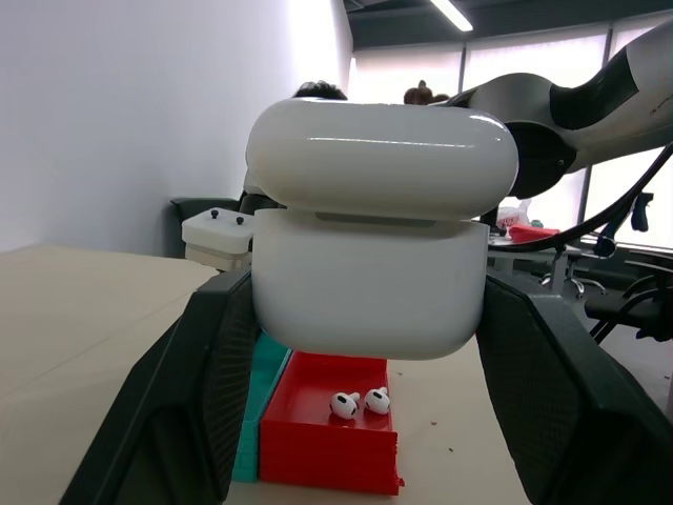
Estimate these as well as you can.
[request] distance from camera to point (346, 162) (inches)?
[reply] 2.9 inches
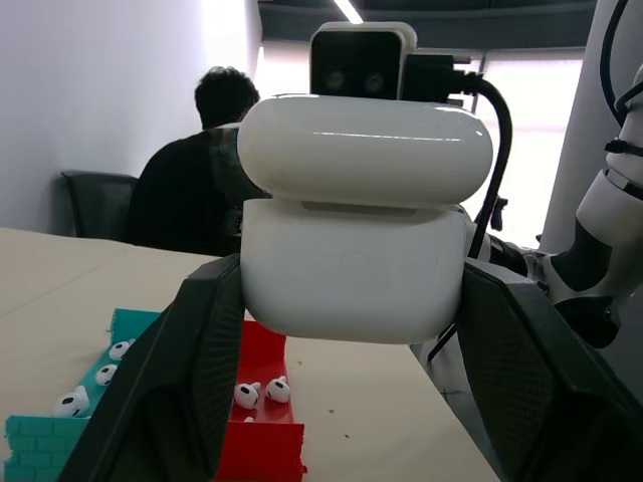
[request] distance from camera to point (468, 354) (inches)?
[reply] 3.4 inches
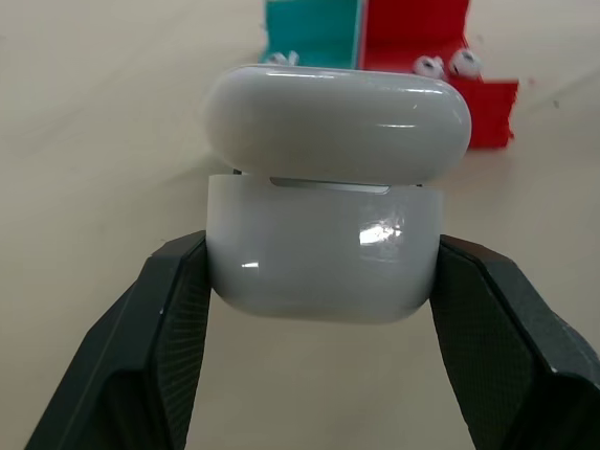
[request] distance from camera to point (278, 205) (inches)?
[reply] 3.3 inches
